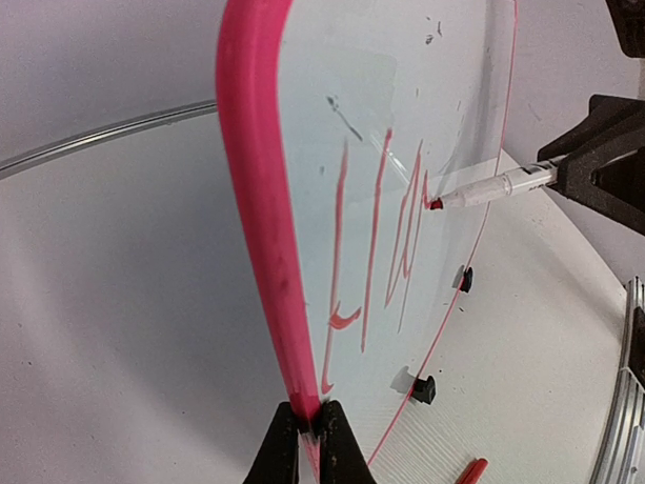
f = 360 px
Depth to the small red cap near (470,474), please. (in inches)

The camera is 11 inches from the small red cap near (470,474).

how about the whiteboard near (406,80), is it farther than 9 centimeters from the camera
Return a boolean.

False

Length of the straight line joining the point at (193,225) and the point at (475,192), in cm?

Just about 29 centimeters.

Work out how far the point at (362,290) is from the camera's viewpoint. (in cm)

Roughly 9 centimeters.

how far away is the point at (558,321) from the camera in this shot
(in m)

0.45 meters from the camera.

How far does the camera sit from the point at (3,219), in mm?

That's 261 millimeters.

